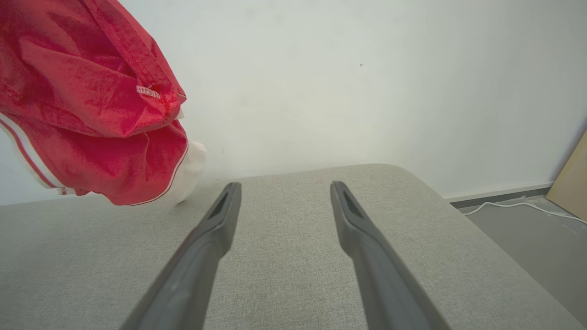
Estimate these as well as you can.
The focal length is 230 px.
Which object lies further away from the lens, pixel (272, 24) or pixel (484, 166)?
pixel (484, 166)

Pixel (179, 267) — depth (inches)?
2.5 inches

Is it more than 10 inches from the camera to pixel (426, 156)? Return a boolean.
true

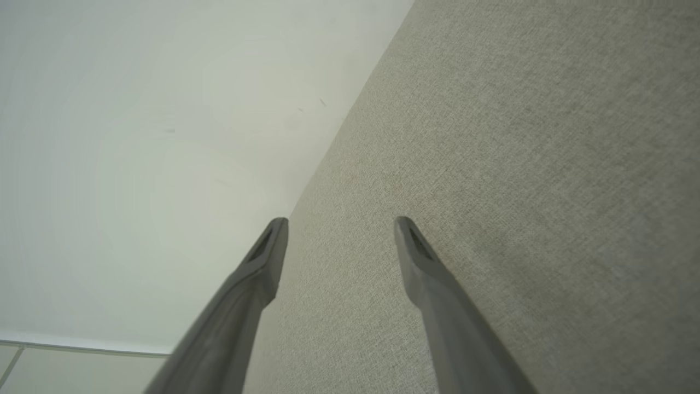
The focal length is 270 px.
Which object lies further away from the lens, pixel (315, 342) or pixel (548, 290)?
pixel (315, 342)

Pixel (111, 188) — depth (inches)?
22.3 inches

Is it more than 6 inches from the camera to pixel (350, 234)? Return a boolean.
true

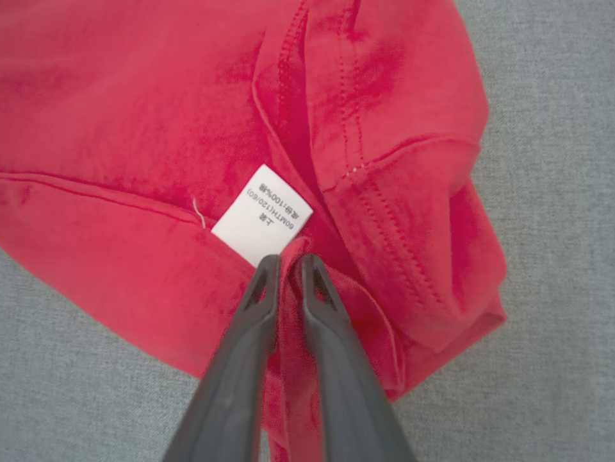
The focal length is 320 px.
Pixel (48, 421) — depth (inches)?
5.1 inches

Is it more than 2 inches from the camera to pixel (257, 231)? Return a boolean.
true

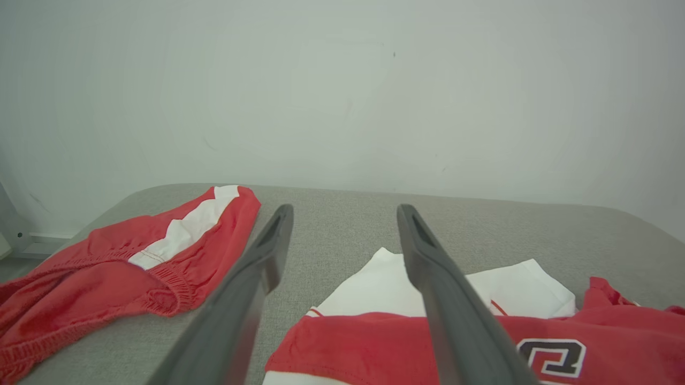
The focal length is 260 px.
Pixel (362, 362) — depth (inches)?
7.1 inches

Is it more than 40 inches from the camera to pixel (584, 176)? Return a boolean.
false

